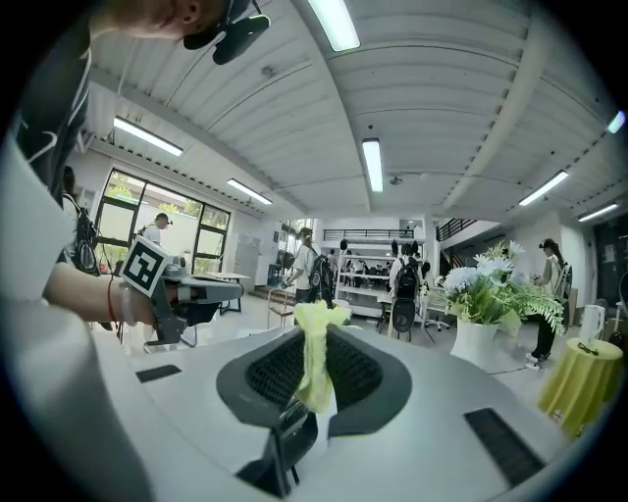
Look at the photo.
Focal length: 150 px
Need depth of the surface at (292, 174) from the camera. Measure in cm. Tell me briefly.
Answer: Roughly 275 cm from the viewpoint.
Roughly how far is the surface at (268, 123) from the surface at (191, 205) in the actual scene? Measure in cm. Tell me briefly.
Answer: About 331 cm, straight-line.
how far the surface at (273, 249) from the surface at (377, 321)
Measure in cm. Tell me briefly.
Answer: The distance is about 403 cm.
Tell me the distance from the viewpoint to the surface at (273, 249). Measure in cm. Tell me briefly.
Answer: 524 cm from the camera.
